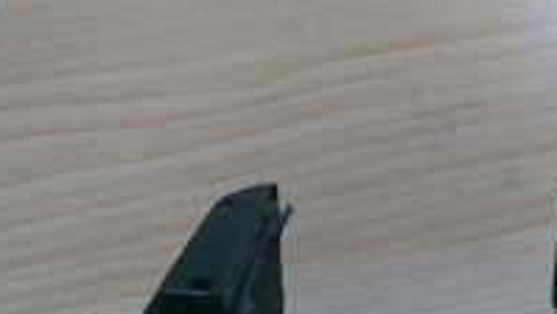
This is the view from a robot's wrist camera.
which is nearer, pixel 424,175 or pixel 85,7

pixel 424,175

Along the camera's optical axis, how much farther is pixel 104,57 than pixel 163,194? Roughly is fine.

approx. 39 mm

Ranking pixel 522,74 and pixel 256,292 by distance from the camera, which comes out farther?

pixel 522,74

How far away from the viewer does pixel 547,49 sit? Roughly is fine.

approx. 199 mm

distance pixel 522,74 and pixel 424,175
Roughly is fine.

approx. 53 mm

